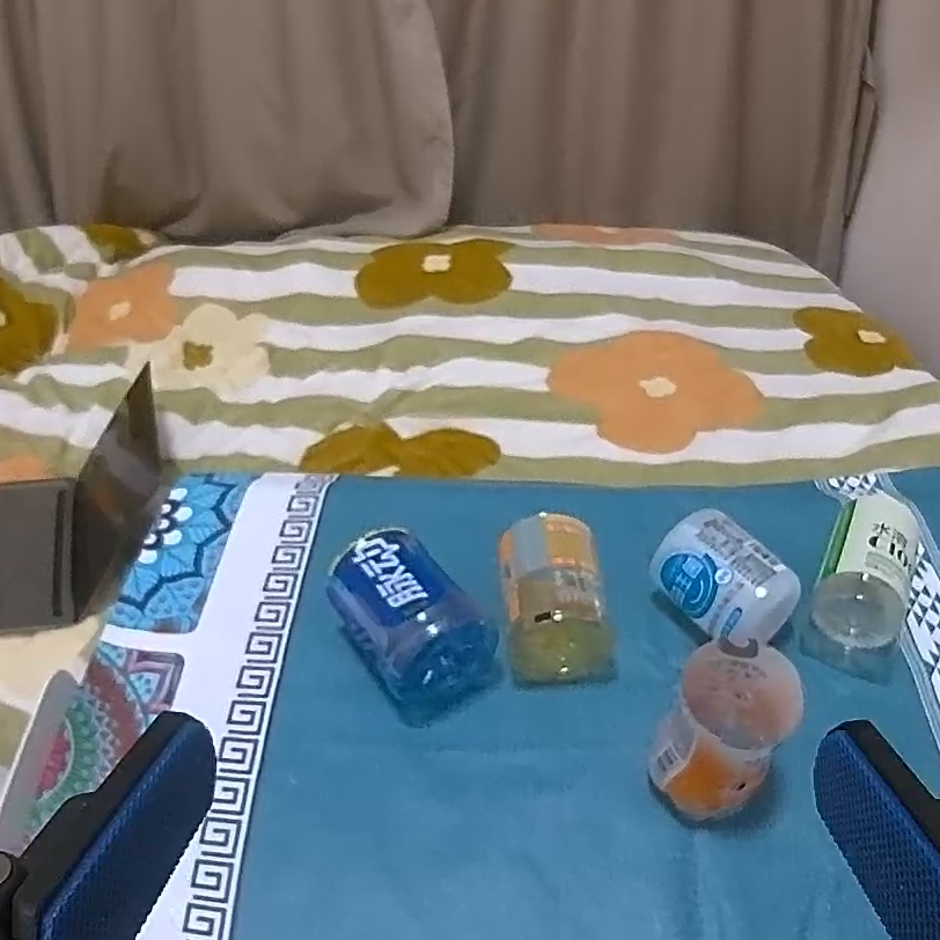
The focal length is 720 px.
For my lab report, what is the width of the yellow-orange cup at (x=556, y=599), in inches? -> Roughly 2.1 inches
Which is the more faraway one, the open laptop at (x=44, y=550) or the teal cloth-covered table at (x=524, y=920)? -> The open laptop
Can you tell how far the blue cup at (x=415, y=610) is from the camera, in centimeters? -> Roughly 36.1 centimeters
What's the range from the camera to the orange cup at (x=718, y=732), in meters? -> Roughly 0.289 meters
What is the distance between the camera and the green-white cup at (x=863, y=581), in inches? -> Roughly 15.2 inches
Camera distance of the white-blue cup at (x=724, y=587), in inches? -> Roughly 15.4 inches
